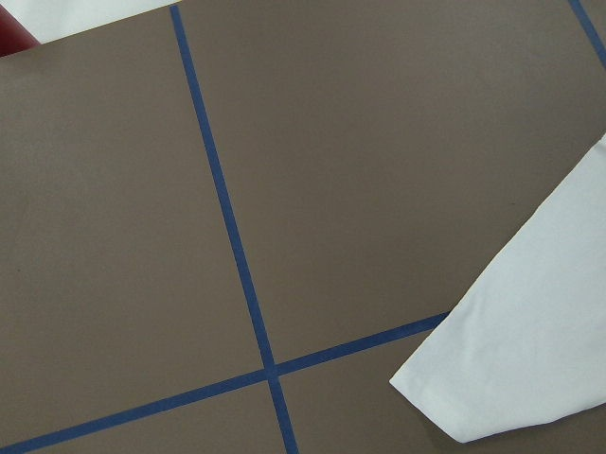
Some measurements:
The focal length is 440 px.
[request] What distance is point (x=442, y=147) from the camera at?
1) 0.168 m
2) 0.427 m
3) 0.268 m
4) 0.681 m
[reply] 2)
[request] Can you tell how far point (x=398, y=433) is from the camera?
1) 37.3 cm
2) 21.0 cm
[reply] 1)
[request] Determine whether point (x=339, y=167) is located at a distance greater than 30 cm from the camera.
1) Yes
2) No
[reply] 1)
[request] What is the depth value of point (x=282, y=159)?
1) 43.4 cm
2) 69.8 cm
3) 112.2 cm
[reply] 1)
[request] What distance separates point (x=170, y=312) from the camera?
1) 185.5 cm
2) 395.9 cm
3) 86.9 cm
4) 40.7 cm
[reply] 4)
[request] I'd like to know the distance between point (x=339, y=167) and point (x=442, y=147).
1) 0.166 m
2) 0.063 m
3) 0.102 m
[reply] 3)
